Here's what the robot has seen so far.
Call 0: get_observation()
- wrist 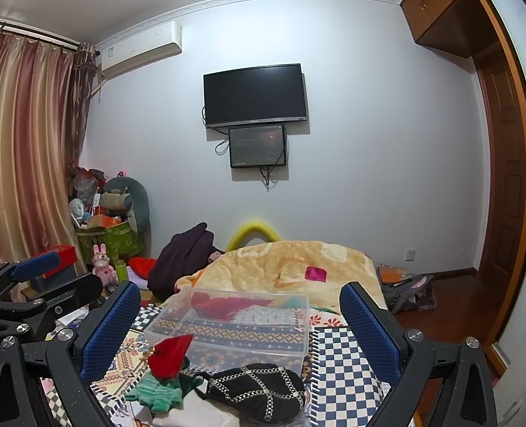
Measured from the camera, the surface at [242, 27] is 149 cm away.
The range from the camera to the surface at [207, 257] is 111 cm.
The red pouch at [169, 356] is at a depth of 26 cm.
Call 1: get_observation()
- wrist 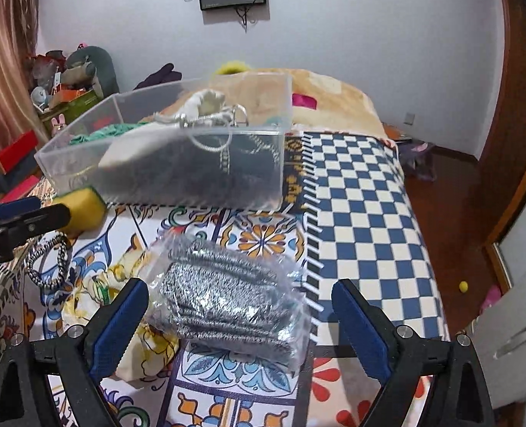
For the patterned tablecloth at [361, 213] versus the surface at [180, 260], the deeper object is the patterned tablecloth at [361, 213].
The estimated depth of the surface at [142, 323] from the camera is 11 cm.
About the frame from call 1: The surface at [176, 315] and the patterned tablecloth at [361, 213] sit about 16 cm from each other.
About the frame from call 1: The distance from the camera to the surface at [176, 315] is 11 cm.
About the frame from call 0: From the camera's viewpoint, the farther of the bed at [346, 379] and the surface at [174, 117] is the surface at [174, 117].
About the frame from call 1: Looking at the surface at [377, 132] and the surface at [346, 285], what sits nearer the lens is the surface at [346, 285].
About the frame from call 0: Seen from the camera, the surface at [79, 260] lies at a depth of 144 cm.
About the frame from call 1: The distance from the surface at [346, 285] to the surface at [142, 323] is 11 cm.
